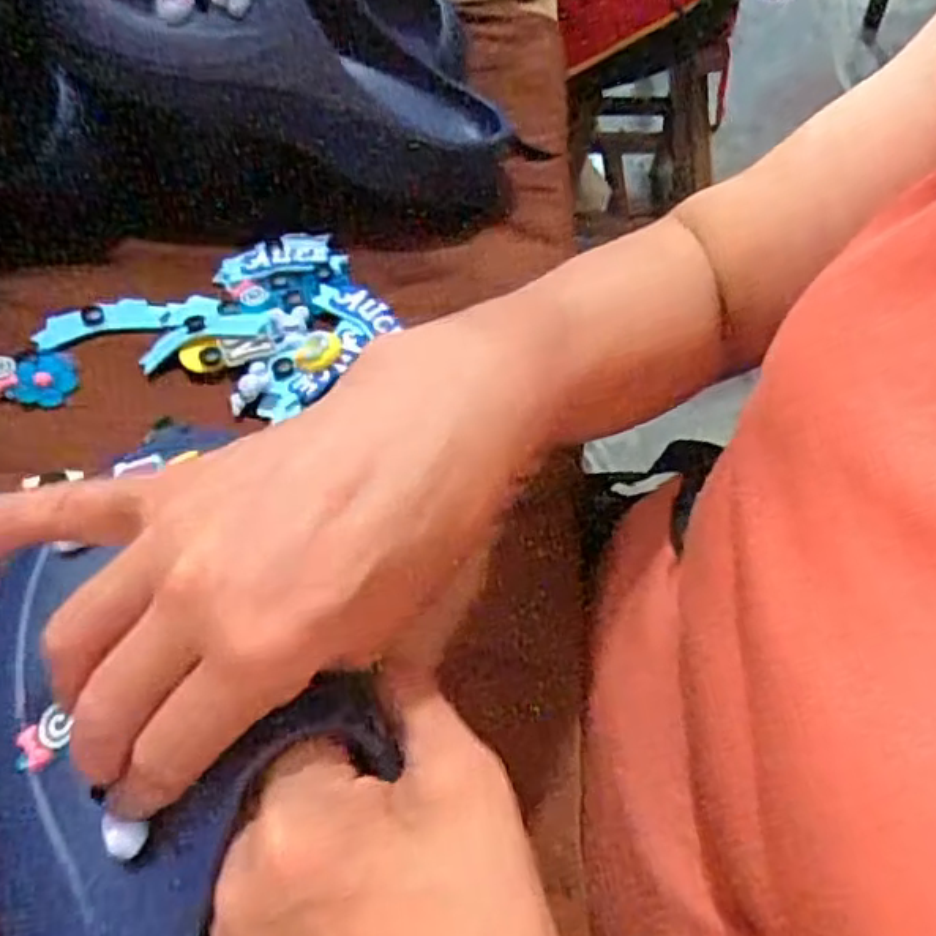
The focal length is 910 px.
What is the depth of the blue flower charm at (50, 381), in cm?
43.3
